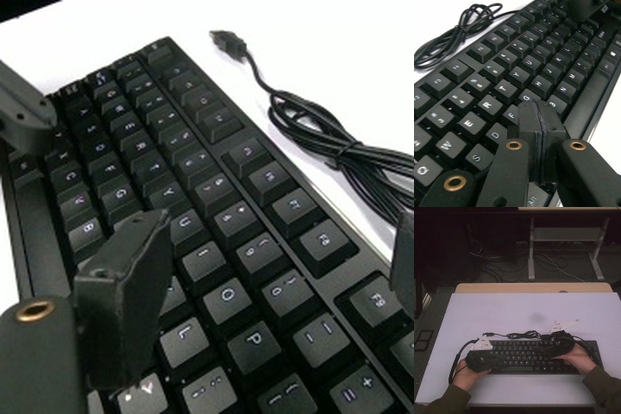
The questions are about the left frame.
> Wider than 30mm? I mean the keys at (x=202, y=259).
No
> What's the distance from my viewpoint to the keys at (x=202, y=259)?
About 142mm.
